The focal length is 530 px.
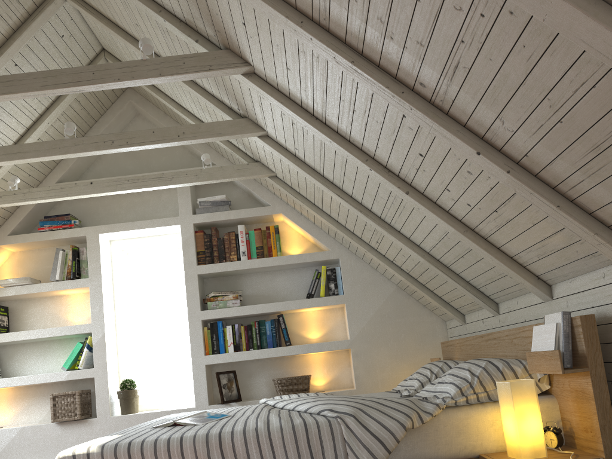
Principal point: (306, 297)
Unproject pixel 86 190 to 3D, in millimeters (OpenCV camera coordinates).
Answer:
(-1398, -684, 3345)

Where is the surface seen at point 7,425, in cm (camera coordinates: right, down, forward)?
(-221, 95, 389)

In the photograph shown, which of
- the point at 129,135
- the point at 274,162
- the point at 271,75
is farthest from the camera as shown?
the point at 274,162

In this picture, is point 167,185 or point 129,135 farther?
point 167,185

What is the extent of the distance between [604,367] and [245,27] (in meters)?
1.67

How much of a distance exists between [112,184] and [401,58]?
2427mm

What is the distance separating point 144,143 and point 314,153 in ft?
2.97

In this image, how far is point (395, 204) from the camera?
2.41 m

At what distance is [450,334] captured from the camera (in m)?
3.63

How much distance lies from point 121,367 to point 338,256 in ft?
5.96

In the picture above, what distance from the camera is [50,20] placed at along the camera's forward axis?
3.03 m

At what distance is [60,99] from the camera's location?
348 centimetres

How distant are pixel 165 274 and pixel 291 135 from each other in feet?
6.68

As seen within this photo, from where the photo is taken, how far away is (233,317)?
3838mm

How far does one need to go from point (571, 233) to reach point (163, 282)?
3208 millimetres

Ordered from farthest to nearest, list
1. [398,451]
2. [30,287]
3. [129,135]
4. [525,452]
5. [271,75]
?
[30,287]
[129,135]
[271,75]
[398,451]
[525,452]

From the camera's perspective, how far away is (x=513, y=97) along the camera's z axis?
1273mm

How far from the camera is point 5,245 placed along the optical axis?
12.7 feet

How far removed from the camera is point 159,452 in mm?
1821

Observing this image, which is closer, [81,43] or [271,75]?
[271,75]

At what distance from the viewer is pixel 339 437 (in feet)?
5.93

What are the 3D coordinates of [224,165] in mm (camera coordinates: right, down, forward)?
(-606, -985, 3906)
